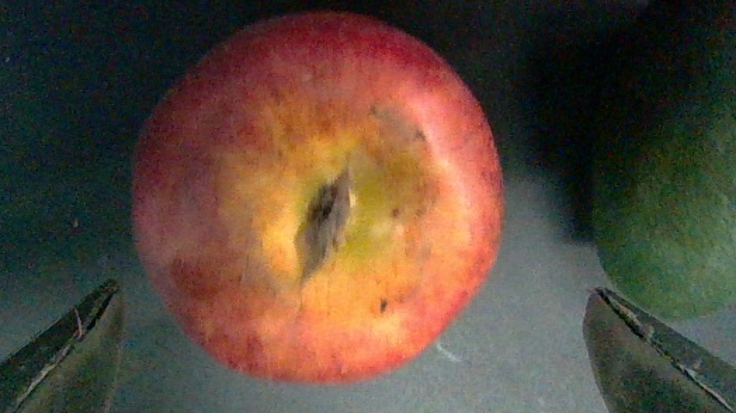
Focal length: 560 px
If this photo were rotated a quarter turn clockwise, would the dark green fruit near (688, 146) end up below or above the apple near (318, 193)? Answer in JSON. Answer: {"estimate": "below"}
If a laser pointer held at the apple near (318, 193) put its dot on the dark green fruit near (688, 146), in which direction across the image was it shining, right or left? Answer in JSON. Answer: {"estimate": "right"}
